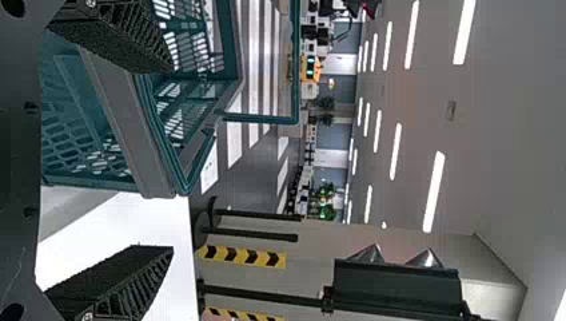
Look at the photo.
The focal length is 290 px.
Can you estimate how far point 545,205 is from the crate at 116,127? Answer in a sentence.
I get 281 centimeters.

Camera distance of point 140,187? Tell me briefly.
Around 28 centimeters.

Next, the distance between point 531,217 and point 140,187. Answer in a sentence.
It's about 287 centimeters.

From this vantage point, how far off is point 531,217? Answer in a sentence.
I'd say 223 centimeters.

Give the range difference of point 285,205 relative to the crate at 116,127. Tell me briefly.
854 centimeters.

